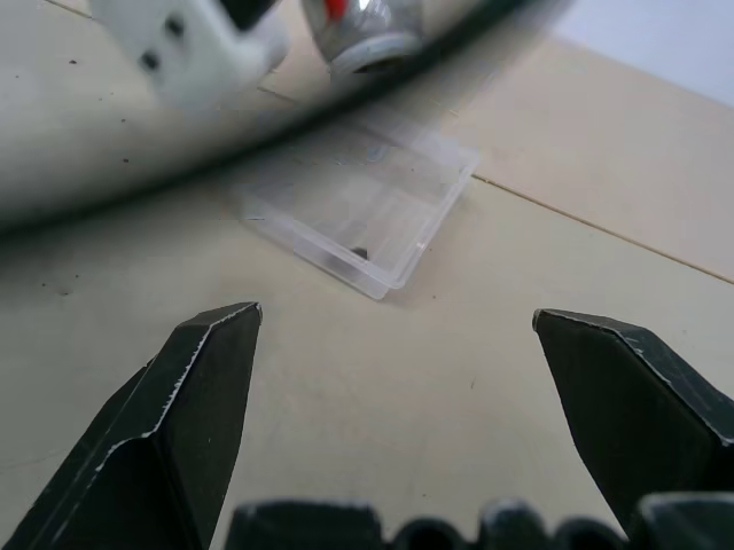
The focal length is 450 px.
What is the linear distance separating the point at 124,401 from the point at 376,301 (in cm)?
15.6

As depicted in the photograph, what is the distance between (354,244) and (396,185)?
0.211 feet

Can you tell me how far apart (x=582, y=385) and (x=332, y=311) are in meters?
0.13

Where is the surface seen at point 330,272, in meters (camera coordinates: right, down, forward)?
(-0.014, 0.000, 0.221)

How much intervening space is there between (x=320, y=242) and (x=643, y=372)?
171mm

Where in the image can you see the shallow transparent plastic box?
(358, 213)

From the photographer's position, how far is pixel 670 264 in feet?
0.97

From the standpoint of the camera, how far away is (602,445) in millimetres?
78

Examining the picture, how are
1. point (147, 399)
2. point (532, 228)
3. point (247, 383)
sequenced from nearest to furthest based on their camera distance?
point (147, 399) → point (247, 383) → point (532, 228)

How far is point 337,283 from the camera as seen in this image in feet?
0.71

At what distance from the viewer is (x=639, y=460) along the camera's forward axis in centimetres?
7.0

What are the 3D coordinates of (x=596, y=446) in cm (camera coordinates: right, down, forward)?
(4.2, 3.1, 8.0)

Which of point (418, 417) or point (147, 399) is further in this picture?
point (418, 417)

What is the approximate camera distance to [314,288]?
212 millimetres

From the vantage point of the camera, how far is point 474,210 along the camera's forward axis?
0.908 ft

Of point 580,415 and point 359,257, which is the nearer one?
point 580,415

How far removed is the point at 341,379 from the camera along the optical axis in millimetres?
179

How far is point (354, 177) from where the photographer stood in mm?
274
